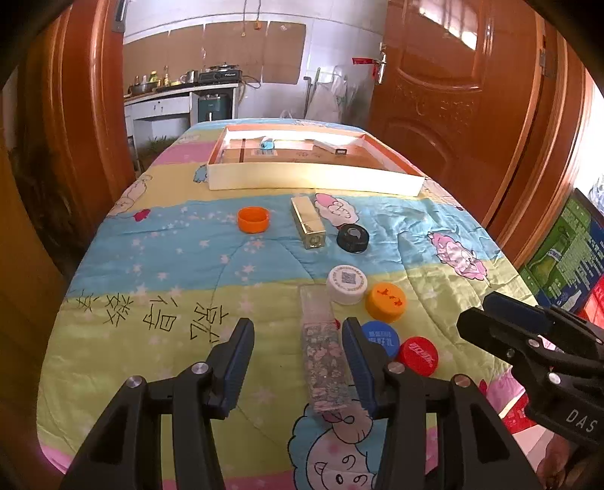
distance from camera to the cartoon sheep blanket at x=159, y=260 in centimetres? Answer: 16.7 cm
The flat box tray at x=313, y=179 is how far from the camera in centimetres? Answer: 27.1 cm
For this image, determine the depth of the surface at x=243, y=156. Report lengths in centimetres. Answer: 32.4 cm
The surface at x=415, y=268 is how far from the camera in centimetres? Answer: 19.7 cm
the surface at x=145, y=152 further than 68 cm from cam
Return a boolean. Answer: true
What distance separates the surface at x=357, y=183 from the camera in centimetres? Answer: 28.4 cm
